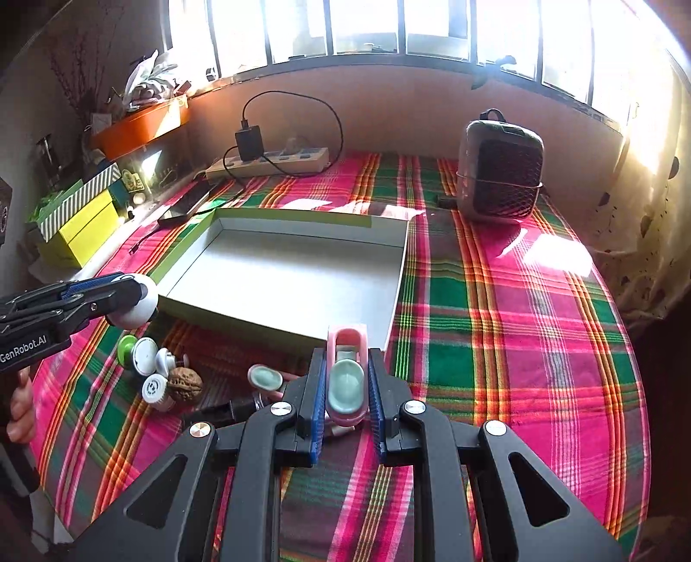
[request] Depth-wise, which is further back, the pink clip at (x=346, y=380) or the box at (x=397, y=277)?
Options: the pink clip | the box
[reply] the box
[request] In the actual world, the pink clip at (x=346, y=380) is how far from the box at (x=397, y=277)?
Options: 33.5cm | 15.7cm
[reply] 15.7cm
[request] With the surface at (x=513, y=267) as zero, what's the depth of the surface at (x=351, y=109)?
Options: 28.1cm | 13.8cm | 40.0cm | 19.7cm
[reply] 19.7cm
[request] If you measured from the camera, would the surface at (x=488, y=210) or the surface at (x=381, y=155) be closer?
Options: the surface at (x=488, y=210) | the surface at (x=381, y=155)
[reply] the surface at (x=488, y=210)
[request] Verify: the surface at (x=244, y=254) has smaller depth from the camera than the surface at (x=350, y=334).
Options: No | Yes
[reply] No
